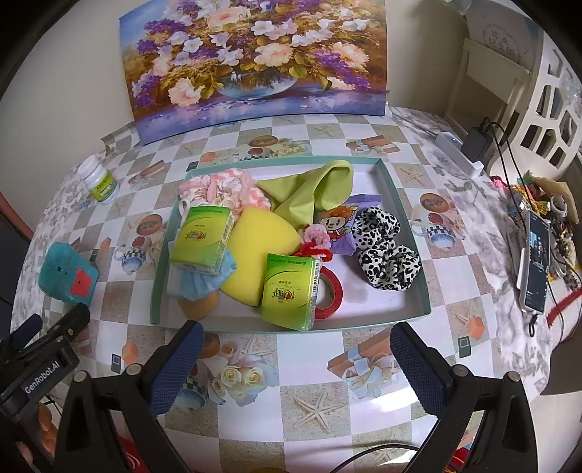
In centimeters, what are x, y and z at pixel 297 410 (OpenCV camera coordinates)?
(0.2, 15.0, 17.9)

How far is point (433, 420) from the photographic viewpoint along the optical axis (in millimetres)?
158

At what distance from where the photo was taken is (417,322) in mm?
213

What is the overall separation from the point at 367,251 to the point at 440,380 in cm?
16.6

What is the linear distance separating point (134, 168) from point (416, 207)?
555mm

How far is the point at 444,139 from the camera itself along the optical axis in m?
0.339

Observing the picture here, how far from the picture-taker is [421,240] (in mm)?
260

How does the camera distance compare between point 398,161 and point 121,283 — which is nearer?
point 121,283

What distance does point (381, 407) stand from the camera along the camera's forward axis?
174 millimetres

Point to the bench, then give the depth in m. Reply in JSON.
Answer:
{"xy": [363, 418], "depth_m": 0.171}

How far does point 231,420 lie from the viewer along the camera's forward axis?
17.4 cm

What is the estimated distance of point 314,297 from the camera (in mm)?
191

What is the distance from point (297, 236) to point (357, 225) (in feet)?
0.224

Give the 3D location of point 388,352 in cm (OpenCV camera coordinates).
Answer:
(9.7, 9.9, 20.2)

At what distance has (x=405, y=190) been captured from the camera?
0.301m

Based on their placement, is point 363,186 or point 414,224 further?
point 363,186

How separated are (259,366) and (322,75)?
0.513 meters

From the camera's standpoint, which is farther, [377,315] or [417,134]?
[417,134]
